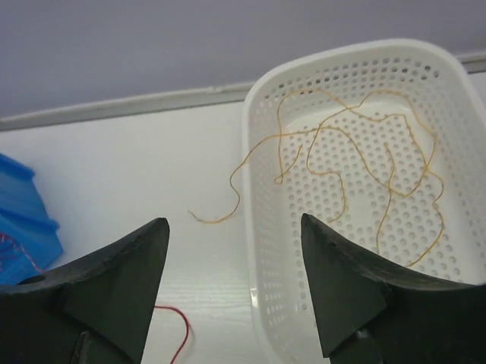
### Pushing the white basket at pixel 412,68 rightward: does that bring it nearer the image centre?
No

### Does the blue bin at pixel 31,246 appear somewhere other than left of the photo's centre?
No

